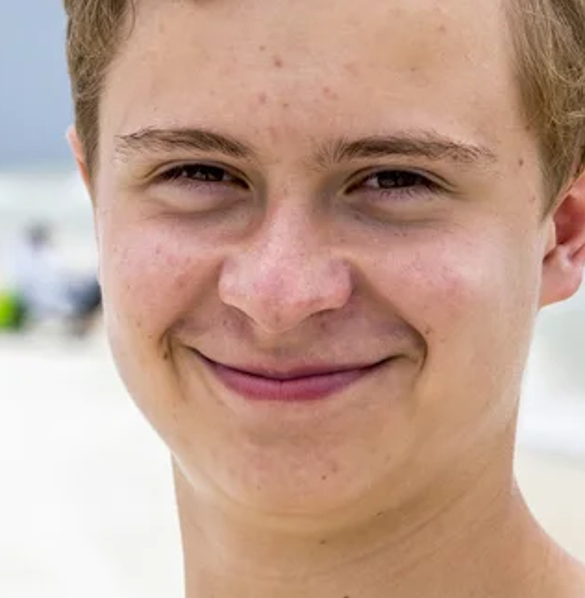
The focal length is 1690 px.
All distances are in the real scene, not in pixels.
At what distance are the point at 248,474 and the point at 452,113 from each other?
0.48 metres

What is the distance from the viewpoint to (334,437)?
6.34 feet

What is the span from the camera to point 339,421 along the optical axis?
192 cm

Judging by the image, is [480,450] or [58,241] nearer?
[480,450]

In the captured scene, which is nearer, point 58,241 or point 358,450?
point 358,450

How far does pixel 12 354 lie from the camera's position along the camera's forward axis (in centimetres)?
1299

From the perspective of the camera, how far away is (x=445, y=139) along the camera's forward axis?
1864 millimetres

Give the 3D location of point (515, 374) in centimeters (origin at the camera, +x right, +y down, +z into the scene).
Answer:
(27, 9, 204)

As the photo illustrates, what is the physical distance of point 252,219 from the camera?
1.91 m

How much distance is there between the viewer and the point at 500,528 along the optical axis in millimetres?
2195

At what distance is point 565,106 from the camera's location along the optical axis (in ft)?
6.74

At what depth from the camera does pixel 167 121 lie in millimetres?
1937

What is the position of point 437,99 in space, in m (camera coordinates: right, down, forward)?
(0.16, -0.22, 1.86)

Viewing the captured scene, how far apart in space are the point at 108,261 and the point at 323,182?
1.07 ft

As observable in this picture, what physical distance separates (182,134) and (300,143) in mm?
153

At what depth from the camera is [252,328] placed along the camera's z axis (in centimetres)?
192

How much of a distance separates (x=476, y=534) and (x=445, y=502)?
3.4 inches

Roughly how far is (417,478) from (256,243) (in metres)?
0.37

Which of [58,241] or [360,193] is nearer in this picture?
[360,193]

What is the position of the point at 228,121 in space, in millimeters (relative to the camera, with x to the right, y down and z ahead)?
(-71, -197, 1868)

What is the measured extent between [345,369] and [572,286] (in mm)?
404
